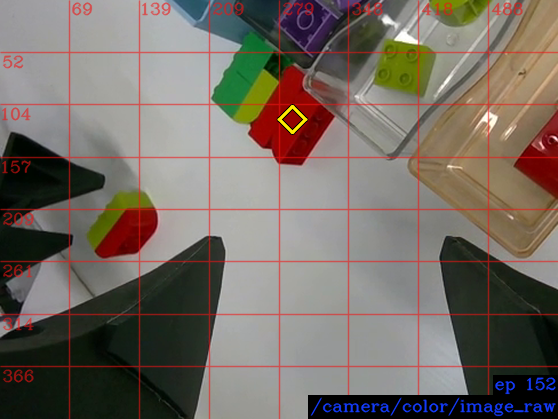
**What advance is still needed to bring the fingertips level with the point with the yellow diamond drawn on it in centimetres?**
16.6 cm

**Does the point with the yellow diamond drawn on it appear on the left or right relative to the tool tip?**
left

